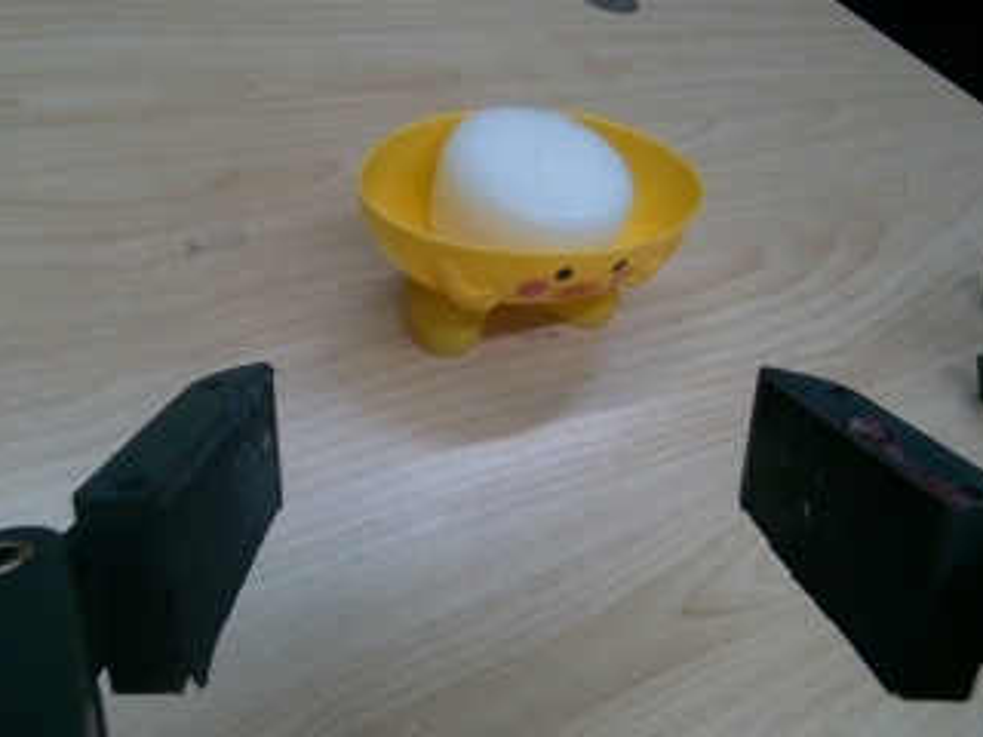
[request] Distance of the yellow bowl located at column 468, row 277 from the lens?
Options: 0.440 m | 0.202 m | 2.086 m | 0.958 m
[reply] 0.202 m
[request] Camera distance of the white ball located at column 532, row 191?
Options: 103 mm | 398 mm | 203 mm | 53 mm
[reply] 203 mm
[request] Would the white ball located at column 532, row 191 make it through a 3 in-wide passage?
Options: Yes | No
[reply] Yes
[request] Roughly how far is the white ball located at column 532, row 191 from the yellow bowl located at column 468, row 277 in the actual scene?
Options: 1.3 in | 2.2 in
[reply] 1.3 in
